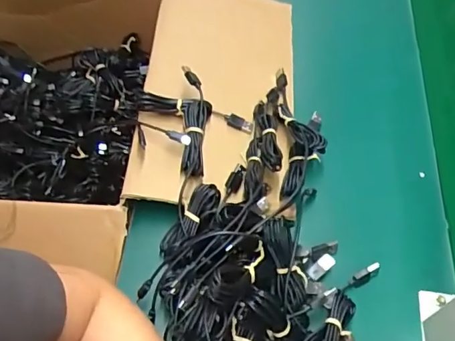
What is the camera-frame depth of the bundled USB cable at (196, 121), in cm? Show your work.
Opposite edges: (189, 67), (188, 177)
Actual size across the line of sight ≈ 12.1 cm
Apparent size = √((189 − 188)² + (177 − 67)²) = 110 px
Focal length ≈ 470 px
Depth = focal length × actual size ÷ apparent size = 470 × 12.1 ÷ 110 = 51.7 cm
